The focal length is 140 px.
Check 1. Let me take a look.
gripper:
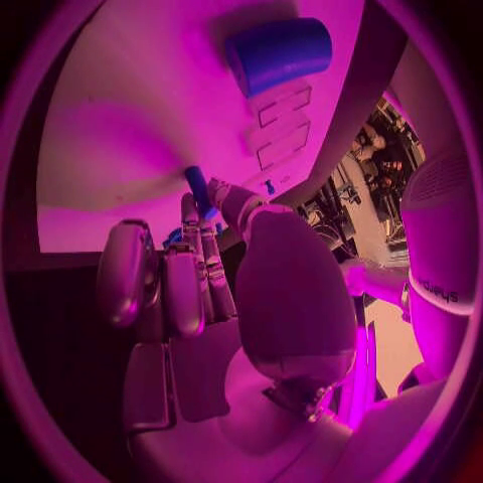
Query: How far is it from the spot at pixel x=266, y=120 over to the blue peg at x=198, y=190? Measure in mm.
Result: 83 mm
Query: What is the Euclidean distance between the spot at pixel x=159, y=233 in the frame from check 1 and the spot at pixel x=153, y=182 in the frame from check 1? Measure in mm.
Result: 118 mm
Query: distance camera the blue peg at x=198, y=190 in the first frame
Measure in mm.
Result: 121 mm
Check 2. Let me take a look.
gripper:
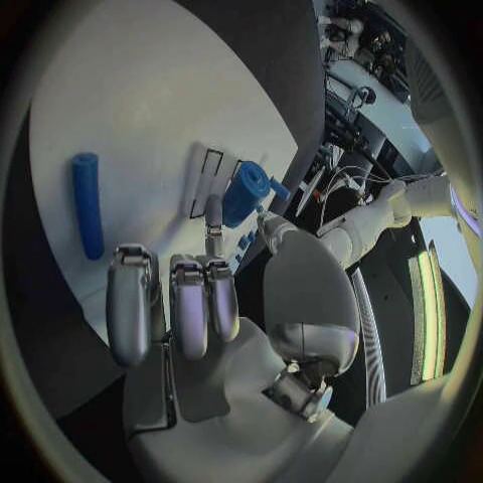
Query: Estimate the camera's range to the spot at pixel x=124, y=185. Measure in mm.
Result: 66 mm
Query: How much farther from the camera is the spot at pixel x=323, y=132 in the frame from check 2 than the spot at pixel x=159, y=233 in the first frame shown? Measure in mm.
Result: 208 mm
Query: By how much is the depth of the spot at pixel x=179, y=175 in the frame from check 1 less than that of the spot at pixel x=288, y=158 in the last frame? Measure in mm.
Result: 139 mm
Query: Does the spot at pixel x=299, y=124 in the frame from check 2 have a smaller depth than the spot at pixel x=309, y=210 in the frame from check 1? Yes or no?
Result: Yes
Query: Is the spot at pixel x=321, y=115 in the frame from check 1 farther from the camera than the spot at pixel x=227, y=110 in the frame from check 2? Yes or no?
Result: Yes
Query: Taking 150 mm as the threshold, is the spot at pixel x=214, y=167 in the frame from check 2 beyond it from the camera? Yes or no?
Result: No
